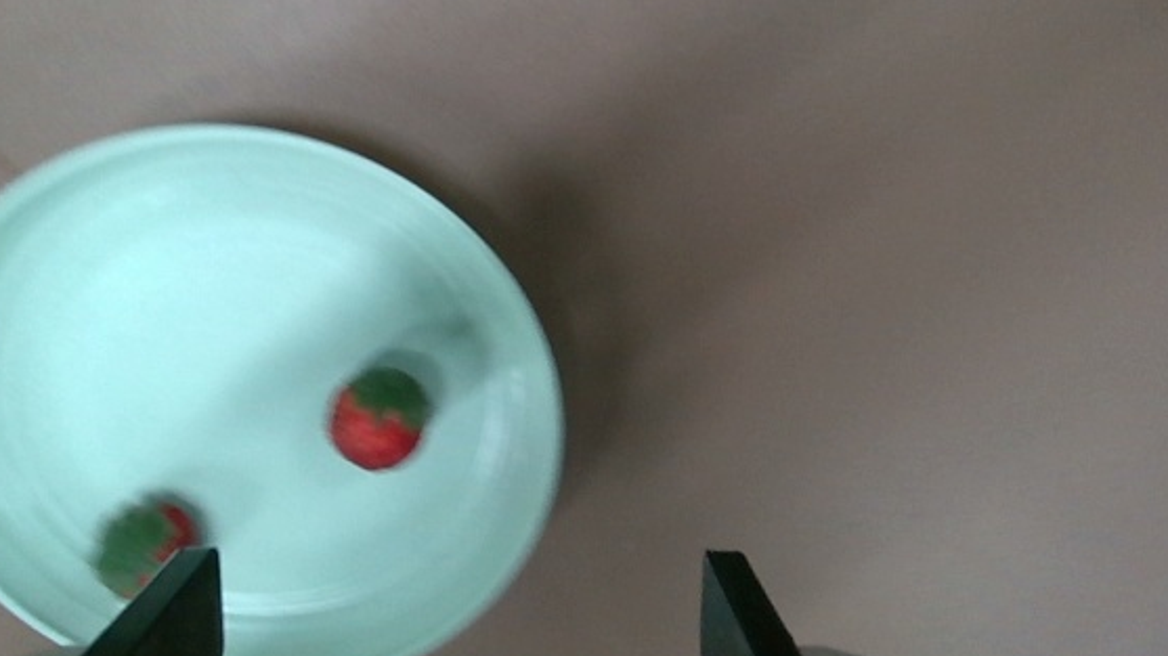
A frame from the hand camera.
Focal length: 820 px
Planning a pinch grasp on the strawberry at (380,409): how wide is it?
1.2 inches.
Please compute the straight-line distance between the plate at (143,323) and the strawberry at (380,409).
3.2 inches.
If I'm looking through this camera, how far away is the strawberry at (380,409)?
9.8 inches.
